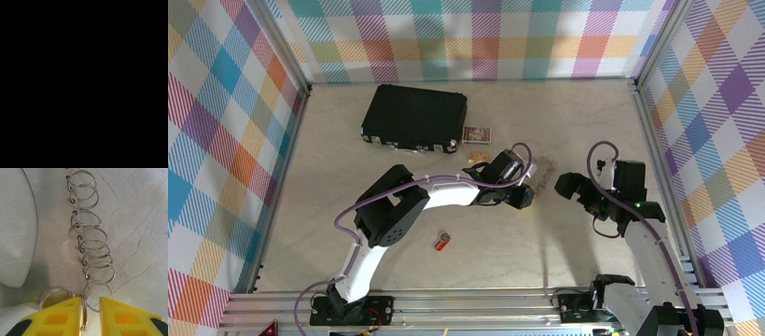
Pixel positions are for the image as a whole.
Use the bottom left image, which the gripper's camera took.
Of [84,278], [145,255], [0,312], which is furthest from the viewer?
[145,255]

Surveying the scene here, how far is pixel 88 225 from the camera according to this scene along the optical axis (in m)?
0.118

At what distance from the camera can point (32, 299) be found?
9.2 centimetres

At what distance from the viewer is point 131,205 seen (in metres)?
0.141

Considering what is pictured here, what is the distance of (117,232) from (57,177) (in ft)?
0.227

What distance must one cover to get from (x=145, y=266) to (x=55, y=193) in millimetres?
105

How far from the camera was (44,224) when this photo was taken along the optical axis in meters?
0.103

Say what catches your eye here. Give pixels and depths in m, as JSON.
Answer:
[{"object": "keys", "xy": [90, 242], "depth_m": 0.116}]

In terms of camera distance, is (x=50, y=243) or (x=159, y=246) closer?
(x=50, y=243)

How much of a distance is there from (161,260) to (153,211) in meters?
0.055

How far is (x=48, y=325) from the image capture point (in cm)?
6.1

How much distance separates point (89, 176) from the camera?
0.126 meters

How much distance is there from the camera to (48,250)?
3.99 inches

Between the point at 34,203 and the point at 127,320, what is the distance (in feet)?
0.319

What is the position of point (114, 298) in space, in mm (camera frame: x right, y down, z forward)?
(25, 38, 116)

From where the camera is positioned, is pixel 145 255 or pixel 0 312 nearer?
pixel 0 312

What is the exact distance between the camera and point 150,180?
16.0 centimetres

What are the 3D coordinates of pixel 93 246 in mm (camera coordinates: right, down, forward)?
(8, -5, 116)
